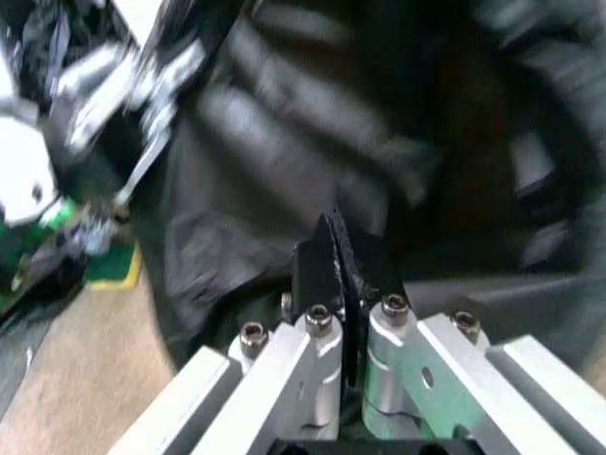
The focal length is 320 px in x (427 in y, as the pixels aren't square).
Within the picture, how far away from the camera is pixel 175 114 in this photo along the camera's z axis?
0.668ft

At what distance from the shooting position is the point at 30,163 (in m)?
0.163

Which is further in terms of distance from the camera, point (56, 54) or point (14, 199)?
point (56, 54)

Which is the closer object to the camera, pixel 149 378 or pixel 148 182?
pixel 148 182

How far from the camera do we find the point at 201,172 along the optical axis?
0.198 meters

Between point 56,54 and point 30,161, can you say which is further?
point 56,54

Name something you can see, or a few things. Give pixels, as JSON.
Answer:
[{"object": "bag", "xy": [283, 166]}]

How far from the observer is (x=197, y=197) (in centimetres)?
19.6

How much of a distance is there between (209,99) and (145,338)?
477 mm

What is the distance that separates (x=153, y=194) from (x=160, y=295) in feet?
0.163

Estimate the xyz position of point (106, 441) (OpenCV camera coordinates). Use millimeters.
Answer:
(-328, 267, 519)

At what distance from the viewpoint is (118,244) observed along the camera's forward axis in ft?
2.051

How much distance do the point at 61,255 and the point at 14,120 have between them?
0.476 m

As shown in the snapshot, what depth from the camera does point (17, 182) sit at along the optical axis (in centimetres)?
16.0

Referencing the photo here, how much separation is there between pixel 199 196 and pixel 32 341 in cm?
68.5

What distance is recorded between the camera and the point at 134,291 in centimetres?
61.3

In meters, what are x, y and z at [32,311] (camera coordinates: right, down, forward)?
(-0.525, 0.123, 0.604)

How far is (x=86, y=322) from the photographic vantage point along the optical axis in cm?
61.6
